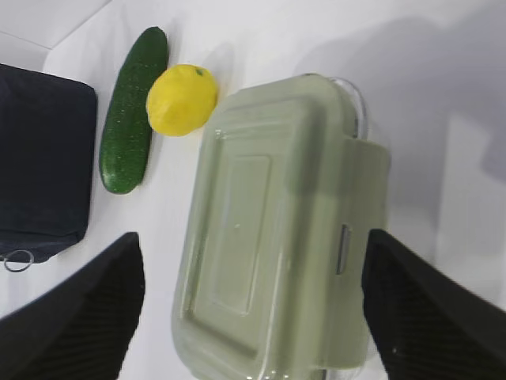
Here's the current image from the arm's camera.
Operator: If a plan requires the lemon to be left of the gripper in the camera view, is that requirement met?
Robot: yes
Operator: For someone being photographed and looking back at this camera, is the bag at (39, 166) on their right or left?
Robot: right
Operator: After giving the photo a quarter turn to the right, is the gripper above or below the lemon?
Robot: below
